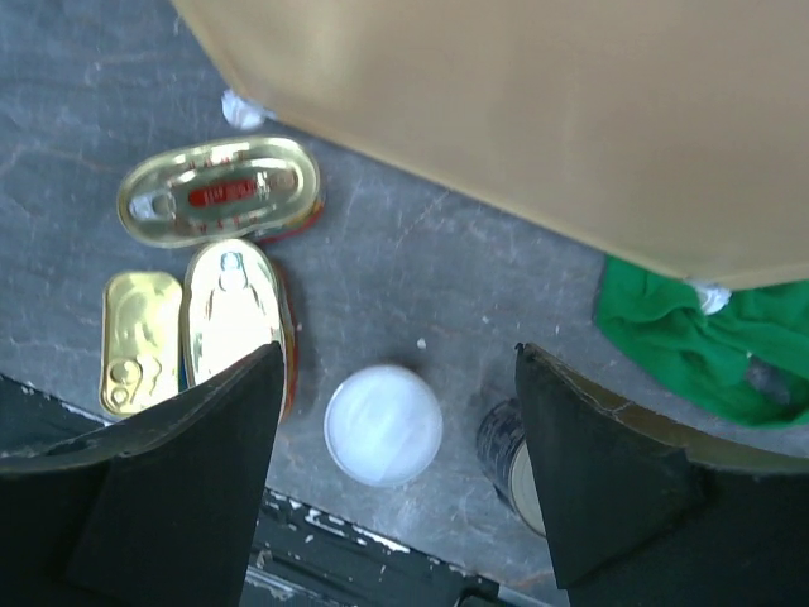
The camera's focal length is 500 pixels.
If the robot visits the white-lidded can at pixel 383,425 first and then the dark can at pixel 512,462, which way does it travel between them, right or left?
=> right
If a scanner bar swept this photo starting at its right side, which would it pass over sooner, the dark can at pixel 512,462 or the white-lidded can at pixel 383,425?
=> the dark can
